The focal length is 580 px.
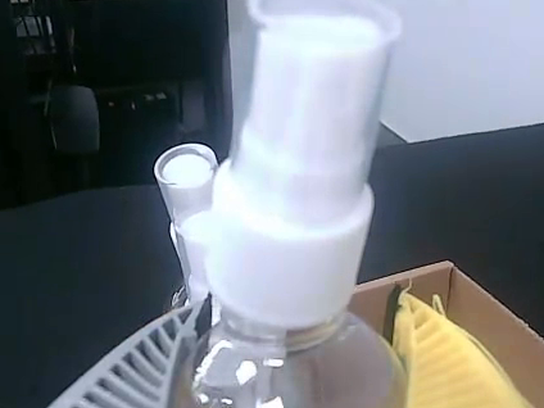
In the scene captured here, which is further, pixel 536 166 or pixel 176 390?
pixel 536 166

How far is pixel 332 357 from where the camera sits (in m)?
0.101

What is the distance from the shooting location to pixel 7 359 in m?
0.303

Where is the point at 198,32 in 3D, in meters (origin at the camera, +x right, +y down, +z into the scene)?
(-0.224, -0.520, 1.777)

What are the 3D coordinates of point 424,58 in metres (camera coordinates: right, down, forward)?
(0.340, -0.325, 1.291)

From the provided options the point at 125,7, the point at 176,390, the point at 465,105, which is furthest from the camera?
the point at 125,7

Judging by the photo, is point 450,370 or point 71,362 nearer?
point 450,370

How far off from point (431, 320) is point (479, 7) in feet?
3.635

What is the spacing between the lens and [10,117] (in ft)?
2.123

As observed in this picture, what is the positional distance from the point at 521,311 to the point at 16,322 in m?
0.283

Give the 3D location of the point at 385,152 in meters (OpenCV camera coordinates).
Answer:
(0.101, -0.046, 0.513)

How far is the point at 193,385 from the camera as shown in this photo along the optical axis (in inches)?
4.05

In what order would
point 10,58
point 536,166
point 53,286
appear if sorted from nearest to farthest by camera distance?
point 53,286
point 536,166
point 10,58

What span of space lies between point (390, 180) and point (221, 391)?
38.4 cm

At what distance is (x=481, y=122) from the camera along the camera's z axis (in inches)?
44.82

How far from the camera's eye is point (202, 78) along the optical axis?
72.59 inches

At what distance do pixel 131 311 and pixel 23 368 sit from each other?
0.061m

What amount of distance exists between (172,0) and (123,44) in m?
0.194

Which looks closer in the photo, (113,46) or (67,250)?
(67,250)

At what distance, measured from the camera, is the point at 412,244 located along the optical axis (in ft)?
1.270

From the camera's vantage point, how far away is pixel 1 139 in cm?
65.3

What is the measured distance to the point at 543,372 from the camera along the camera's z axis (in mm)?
244

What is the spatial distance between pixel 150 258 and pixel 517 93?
861 mm
